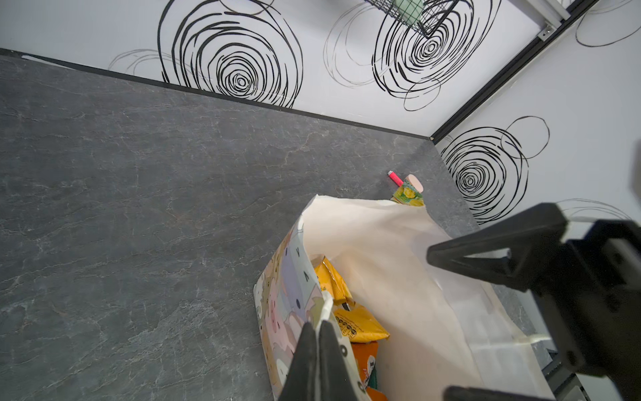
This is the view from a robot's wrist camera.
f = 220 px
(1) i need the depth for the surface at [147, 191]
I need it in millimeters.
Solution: Around 361 millimeters.
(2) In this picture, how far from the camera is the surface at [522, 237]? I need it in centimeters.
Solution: Around 14.2 centimeters.
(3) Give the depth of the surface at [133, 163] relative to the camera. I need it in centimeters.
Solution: Around 37.2 centimeters.
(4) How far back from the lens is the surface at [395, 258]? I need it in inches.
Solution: Around 10.1 inches.
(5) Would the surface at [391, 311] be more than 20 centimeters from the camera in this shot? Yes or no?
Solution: Yes.
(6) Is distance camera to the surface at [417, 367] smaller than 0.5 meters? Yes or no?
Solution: Yes.
